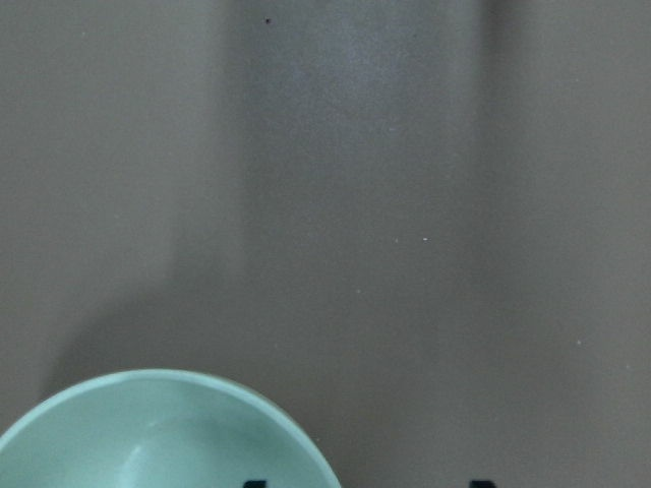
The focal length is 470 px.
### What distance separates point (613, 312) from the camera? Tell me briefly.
Roughly 20.9 cm from the viewpoint.

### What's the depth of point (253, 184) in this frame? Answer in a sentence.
That's 21.2 cm.

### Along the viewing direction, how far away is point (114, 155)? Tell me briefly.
Close to 21.3 cm.

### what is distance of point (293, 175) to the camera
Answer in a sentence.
Its depth is about 21.3 cm.

